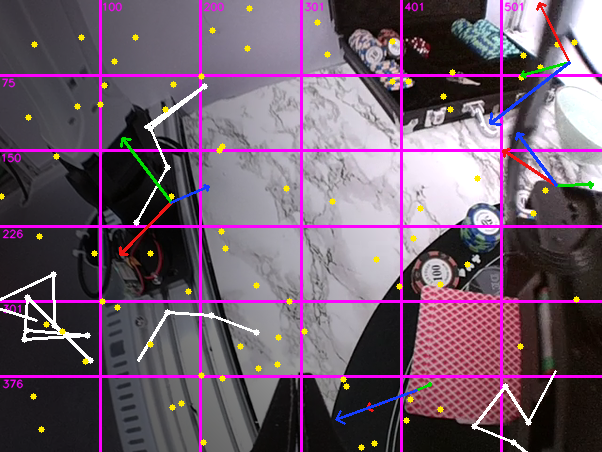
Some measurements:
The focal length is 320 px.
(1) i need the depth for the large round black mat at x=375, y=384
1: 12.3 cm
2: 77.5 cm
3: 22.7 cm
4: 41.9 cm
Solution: 3
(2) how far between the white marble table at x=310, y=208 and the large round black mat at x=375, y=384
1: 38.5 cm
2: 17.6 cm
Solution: 2
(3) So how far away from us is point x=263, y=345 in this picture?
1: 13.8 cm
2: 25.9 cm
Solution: 2
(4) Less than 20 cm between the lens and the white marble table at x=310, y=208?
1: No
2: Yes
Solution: 1
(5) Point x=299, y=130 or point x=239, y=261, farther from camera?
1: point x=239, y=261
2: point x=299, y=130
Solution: 2
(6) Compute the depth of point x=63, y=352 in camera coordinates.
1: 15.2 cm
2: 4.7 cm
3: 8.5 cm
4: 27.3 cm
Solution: 4
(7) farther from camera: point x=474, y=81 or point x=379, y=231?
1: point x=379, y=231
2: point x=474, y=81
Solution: 2
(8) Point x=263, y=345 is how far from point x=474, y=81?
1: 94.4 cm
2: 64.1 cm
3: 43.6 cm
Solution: 3
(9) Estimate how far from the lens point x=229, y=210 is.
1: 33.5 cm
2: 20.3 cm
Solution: 1
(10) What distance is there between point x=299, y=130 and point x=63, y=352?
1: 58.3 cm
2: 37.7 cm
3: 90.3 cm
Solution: 2
